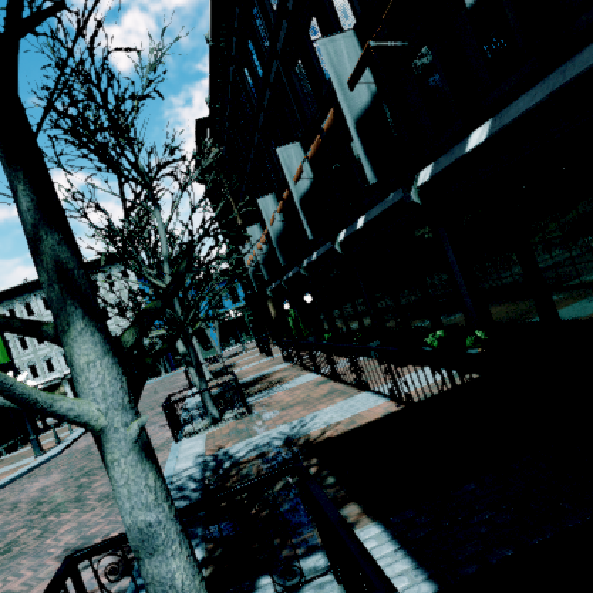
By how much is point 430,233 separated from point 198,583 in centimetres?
836

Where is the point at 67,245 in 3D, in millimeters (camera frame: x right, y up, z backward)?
(-1418, 308, -2699)

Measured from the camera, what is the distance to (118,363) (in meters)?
2.68

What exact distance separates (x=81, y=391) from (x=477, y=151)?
6.46 m

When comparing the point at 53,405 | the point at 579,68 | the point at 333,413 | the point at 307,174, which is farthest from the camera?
the point at 307,174

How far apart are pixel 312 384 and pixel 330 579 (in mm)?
8885

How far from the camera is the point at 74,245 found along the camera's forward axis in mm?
2758

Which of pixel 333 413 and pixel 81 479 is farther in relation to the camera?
pixel 81 479

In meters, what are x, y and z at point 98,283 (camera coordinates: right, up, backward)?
(-20.30, 1.18, -44.79)

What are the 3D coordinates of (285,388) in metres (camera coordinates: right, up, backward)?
(-0.40, -2.77, -13.34)

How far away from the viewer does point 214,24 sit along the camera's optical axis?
17515mm

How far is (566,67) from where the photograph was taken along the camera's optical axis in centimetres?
538

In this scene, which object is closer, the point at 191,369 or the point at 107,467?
the point at 107,467

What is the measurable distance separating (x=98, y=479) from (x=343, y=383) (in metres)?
6.55

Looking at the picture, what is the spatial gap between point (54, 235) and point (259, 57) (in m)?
14.8

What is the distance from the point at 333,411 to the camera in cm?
904

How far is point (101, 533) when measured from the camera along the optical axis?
23.0 ft

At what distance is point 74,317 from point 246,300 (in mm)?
35703

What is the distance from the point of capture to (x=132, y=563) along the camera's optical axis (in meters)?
5.58

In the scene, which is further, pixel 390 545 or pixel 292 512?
pixel 292 512

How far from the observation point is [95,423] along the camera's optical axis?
246 cm

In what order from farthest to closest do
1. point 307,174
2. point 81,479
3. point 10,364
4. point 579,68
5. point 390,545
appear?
point 10,364 → point 307,174 → point 81,479 → point 579,68 → point 390,545

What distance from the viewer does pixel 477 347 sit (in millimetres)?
8501
